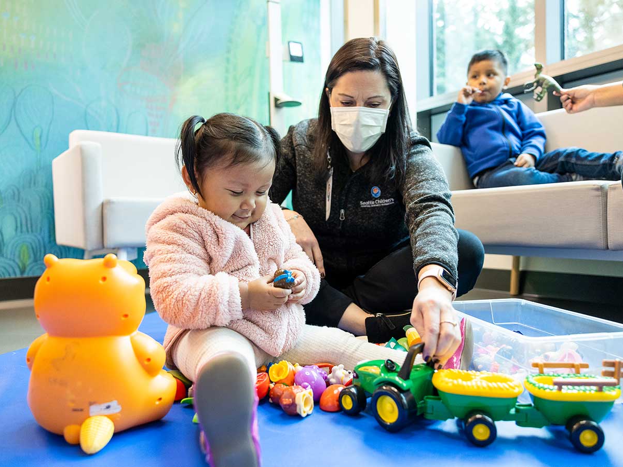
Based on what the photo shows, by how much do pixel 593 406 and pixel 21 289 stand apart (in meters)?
2.47

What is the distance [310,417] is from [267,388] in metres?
0.10

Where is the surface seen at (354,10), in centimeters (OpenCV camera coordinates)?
(24, -125, 278)

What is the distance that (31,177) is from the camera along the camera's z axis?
93.9 inches

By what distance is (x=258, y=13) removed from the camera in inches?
124

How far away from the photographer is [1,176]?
2.31 m

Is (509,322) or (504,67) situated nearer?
(509,322)

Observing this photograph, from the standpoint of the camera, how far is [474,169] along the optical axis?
200 centimetres

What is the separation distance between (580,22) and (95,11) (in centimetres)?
234

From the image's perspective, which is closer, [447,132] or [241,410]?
[241,410]

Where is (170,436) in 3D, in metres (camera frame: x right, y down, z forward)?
(-0.20, 0.29, 0.70)

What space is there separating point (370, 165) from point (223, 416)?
2.44 ft

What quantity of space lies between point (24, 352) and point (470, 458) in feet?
3.56

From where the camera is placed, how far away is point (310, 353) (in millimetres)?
944

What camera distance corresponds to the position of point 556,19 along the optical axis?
89.7 inches

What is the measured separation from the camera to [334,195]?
120 cm

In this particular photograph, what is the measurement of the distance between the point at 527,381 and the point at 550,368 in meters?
0.09

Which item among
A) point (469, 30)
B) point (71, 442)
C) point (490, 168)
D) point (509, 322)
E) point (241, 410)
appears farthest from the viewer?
point (469, 30)

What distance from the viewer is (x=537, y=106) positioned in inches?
89.3

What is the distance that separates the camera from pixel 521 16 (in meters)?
2.45

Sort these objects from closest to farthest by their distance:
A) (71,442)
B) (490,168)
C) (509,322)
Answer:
(71,442) < (509,322) < (490,168)

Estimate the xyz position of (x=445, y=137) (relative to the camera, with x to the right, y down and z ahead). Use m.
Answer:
(0.56, -0.41, 2.09)
